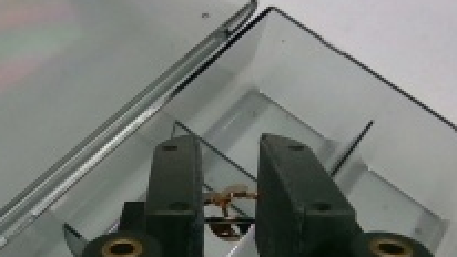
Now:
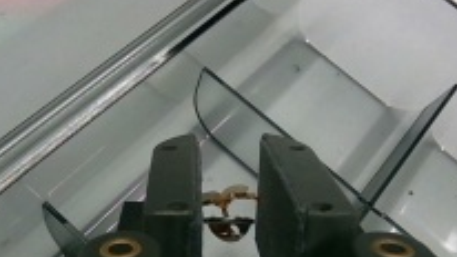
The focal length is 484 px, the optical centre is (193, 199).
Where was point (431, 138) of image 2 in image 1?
[360, 161]
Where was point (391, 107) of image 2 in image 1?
[329, 139]
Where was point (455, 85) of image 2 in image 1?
[370, 122]
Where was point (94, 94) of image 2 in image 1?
[97, 146]
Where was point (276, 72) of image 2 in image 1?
[237, 117]
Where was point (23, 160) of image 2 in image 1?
[52, 193]
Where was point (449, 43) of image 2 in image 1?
[361, 91]
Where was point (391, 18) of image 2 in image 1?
[318, 74]
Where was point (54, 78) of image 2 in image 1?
[65, 132]
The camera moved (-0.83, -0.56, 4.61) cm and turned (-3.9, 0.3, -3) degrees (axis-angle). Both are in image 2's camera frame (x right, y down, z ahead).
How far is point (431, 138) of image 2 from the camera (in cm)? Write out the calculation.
In image 1: (360, 161)
Lens distortion: small
Corrected for the turn = (360, 161) rotated by (3.9, -0.3, 3) degrees = (361, 137)
Shift in x = 361 - 431 = -70 px
Pixels from centre = 361 - 193 = 168 px
Depth = (focal length × move right - pixels from centre × move ahead) / shift = (484 × (-0.83) - 168 × 4.61) / (-70) = (-401.72 - 774.48) / (-70) = -1176.2 / (-70) = 16.8 cm
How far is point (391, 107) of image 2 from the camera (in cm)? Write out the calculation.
In image 1: (329, 139)
Lens distortion: small
Corrected for the turn = (329, 139) rotated by (3.9, -0.3, 3) degrees = (332, 113)
Shift in x = 332 - 391 = -59 px
Pixels from centre = 332 - 193 = 139 px
Depth = (focal length × move right - pixels from centre × move ahead) / shift = (484 × (-0.83) - 139 × 4.61) / (-59) = (-401.72 - 640.79) / (-59) = -1042.51 / (-59) = 17.7 cm
